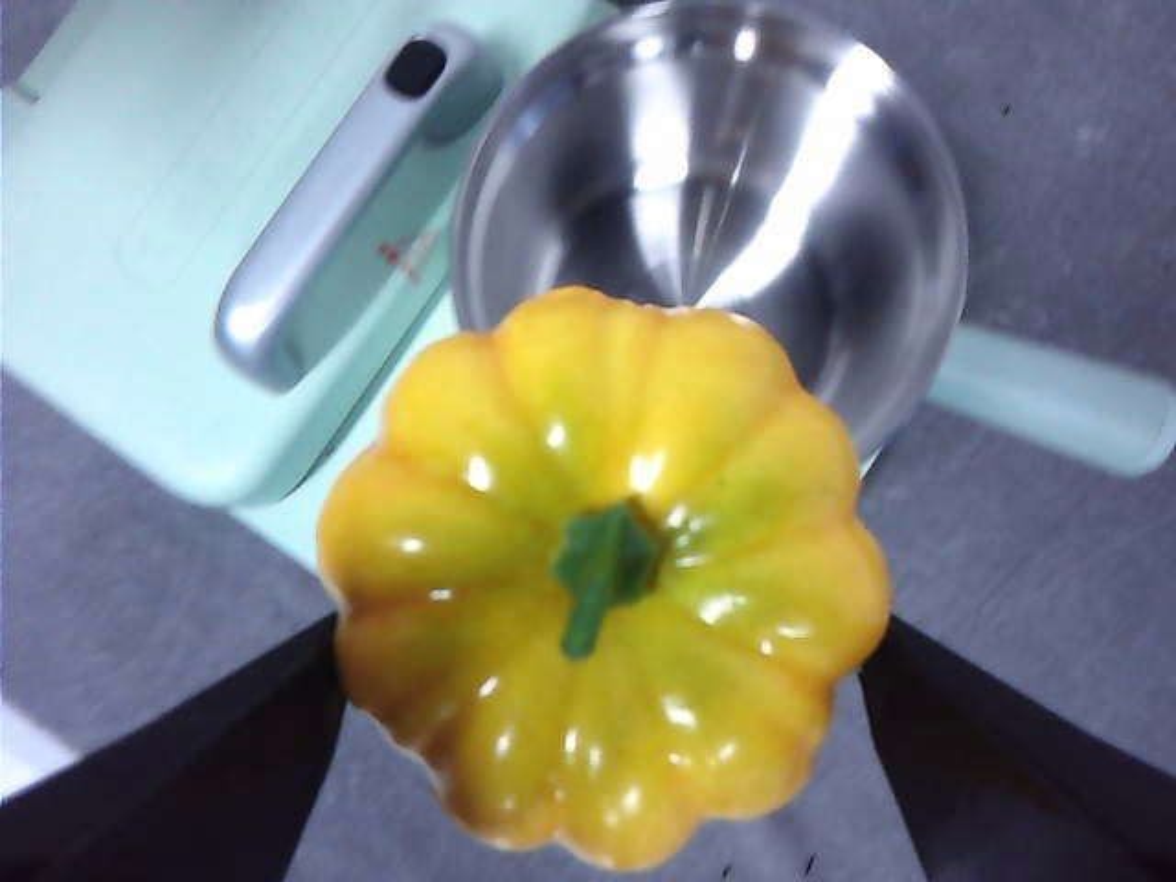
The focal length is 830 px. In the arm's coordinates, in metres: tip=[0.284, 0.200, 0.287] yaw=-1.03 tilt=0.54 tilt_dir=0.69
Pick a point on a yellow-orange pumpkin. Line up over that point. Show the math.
Yellow-orange pumpkin: at (607, 568)
Where the gripper would land: (609, 637)
Error right in the image ~ 0.003 m
Error up in the image ~ 0.010 m
Image right, in the arm's axes = (cos(yaw), sin(yaw)) = (cos(-1.03), sin(-1.03)) = (0.515, -0.857)
Image up, in the arm's axes = (-sin(yaw), cos(yaw)) = (0.857, 0.515)
Move = error right * image right + error up * image up = 0.003 * (0.515, -0.857) + 0.010 * (0.857, 0.515) = (0.010, 0.003) m
Target = tip + move = (0.284, 0.200) + (0.010, 0.003) = (0.294, 0.203) m
Distance to move = sqrt(0.010**2 + 0.003**2) = 0.010 m
Lined up already (within 0.02 m)? 0.010 < 0.02, so yes
